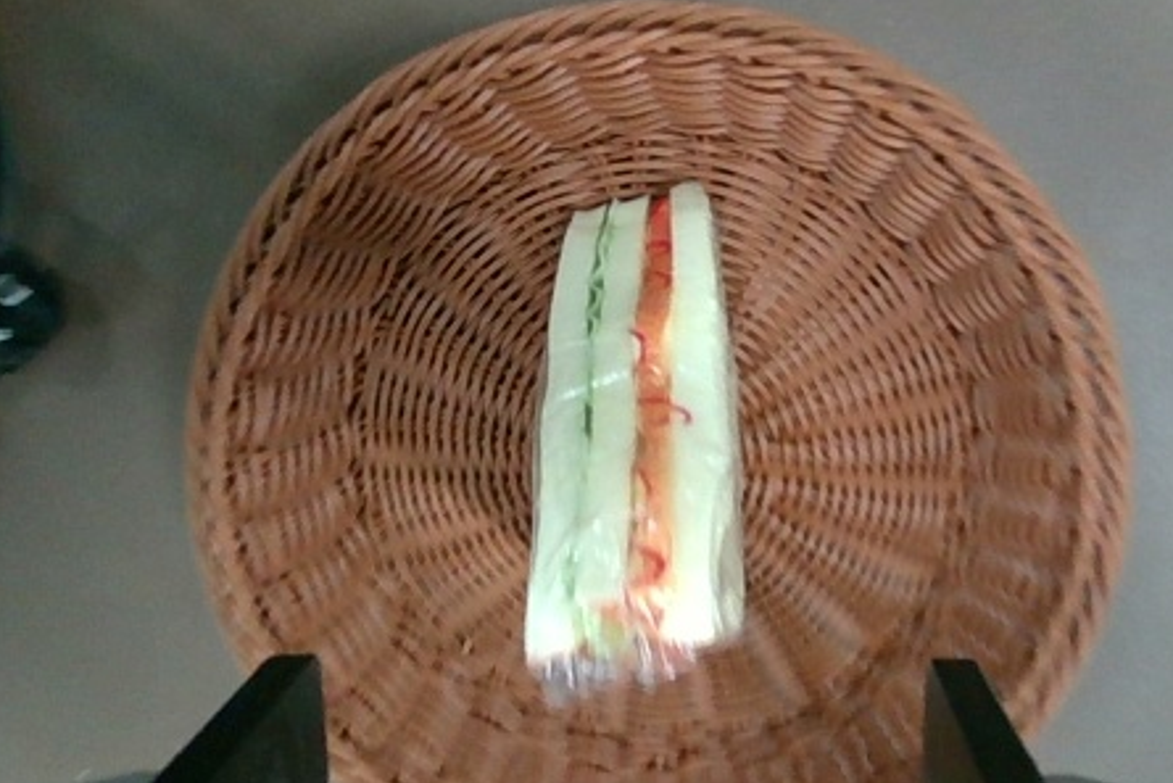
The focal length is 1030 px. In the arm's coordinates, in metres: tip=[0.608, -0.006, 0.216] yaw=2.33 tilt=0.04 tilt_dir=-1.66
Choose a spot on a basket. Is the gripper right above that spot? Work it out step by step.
Basket: at (913, 386)
Where the gripper would land: (672, 482)
Gap right in the image ≈ 0.077 m
Gap up in the image ≈ 0.012 m
Image right, in the arm's axes = (cos(yaw), sin(yaw)) = (cos(2.33), sin(2.33)) = (-0.688, 0.725)
Image up, in the arm's axes = (-sin(yaw), cos(yaw)) = (-0.725, -0.688)
Move = gap right × image right + gap up × image up = 0.077 × (-0.688, 0.725) + 0.012 × (-0.725, -0.688) = (-0.062, 0.048) m
Goal = tip + move = (0.608, -0.006) + (-0.062, 0.048) = (0.546, 0.042) m
Length of the move = √((-0.062)² + 0.048²) = 0.078 m
Lined up (within 0.02 m)? 0.078 ≥ 0.02, so no
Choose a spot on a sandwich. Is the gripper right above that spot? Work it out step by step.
Sandwich: at (628, 449)
Where the gripper would land: (672, 482)
Gap right in the image ≈ -0.013 m
Gap up in the image ≈ 0.008 m
Image right, in the arm's axes = (cos(yaw), sin(yaw)) = (cos(2.33), sin(2.33)) = (-0.688, 0.725)
Image up, in the arm's axes = (-sin(yaw), cos(yaw)) = (-0.725, -0.688)
Move = gap right × image right + gap up × image up = -0.013 × (-0.688, 0.725) + 0.008 × (-0.725, -0.688) = (0.003, -0.015) m
Goal = tip + move = (0.608, -0.006) + (0.003, -0.015) = (0.611, -0.021) m
Length of the move = √(0.003² + (-0.015)²) = 0.015 m
Lined up (within 0.02 m)? 0.015 < 0.02, so yes
